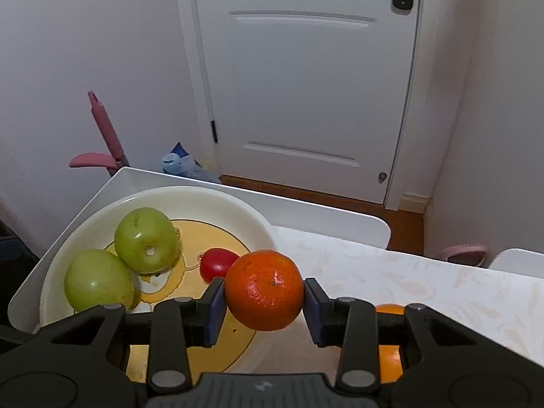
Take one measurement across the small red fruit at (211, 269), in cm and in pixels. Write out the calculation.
Real size ≈ 2.9 cm
Opposite edges: (203, 280), (226, 249)
Size in the image = √((226 - 203)² + (280 - 249)²) = 39 px
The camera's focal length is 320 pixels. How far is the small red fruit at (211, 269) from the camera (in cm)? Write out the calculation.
Depth = focal length × real size / size in the image = 320 × 2.9 / 39 = 23.8 cm
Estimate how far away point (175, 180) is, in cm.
30.3
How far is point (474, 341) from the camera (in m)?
0.064
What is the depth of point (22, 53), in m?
0.509
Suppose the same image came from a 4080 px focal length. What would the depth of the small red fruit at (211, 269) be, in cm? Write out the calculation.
Depth = focal length × real size / size in the image = 4080 × 2.9 / 39 = 303.4 cm
